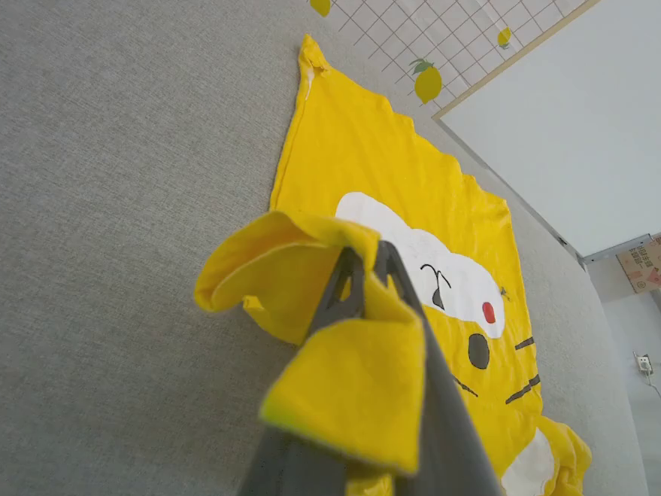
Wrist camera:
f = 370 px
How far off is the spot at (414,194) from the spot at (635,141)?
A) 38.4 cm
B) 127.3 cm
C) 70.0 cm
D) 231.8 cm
B
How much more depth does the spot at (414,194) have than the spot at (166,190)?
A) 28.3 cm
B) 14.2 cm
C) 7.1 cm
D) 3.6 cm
B
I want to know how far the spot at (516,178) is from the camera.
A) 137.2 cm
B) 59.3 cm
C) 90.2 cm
A
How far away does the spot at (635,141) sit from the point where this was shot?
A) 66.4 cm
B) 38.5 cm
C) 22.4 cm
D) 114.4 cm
D
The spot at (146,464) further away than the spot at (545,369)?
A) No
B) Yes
A
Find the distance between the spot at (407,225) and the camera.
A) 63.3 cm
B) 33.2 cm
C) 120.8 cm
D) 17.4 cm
B
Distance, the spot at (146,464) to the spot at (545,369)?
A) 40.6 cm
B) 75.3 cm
A
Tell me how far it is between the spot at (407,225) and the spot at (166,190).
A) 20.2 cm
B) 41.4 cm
A
